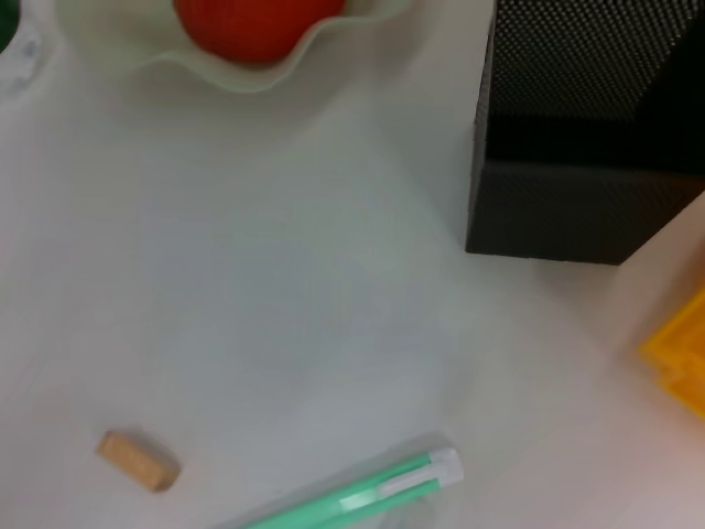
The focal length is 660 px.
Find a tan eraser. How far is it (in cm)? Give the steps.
Pixel: (152, 468)
Edge pixels: (104, 436), (173, 482)
Size in pixels = √((173 - 104)² + (482 - 436)²) = 83 px
True size ≈ 3.5 cm
Distance from the camera = focal length · true size / size in pixels = 660 · 3.5 / 83 = 27.8 cm
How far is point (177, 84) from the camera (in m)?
0.35
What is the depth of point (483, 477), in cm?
28.8
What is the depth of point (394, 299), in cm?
31.2
